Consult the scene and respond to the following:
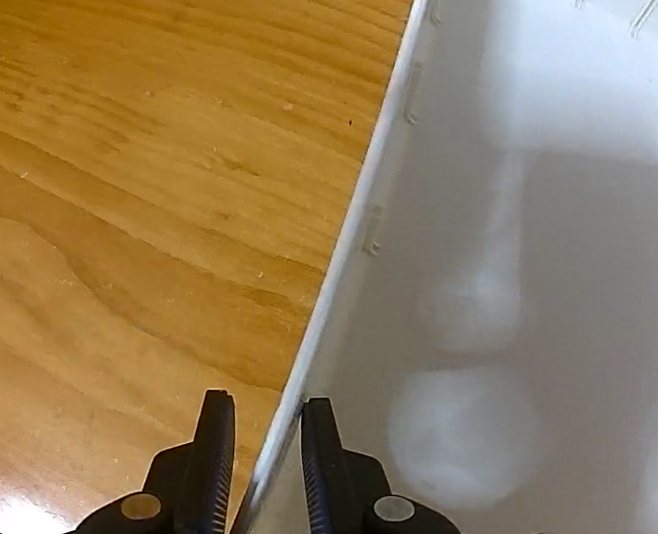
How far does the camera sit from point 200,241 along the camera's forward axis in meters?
0.173

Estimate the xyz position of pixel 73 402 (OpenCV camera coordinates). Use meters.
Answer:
(-0.087, 0.047, 0.154)

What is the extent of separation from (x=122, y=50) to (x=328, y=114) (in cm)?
9.5

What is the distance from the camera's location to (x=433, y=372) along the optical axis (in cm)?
15.0

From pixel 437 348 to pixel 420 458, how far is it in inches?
1.33

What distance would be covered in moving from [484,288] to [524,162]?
5.0cm

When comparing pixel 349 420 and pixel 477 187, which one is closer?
pixel 349 420

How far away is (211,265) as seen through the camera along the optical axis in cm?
17.1

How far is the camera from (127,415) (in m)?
0.155

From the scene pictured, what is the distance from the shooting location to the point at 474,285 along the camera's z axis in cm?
15.9

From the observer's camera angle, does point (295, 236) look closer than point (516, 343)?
No

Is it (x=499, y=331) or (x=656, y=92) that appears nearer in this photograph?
(x=499, y=331)

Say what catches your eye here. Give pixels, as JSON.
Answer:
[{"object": "empty white plastic bin", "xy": [395, 126]}]

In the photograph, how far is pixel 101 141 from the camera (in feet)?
0.594

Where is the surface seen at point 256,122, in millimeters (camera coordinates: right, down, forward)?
(-27, -55, 188)

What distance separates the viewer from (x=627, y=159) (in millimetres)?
173

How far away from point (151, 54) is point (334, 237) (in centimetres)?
11.1

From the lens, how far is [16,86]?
18.7 centimetres
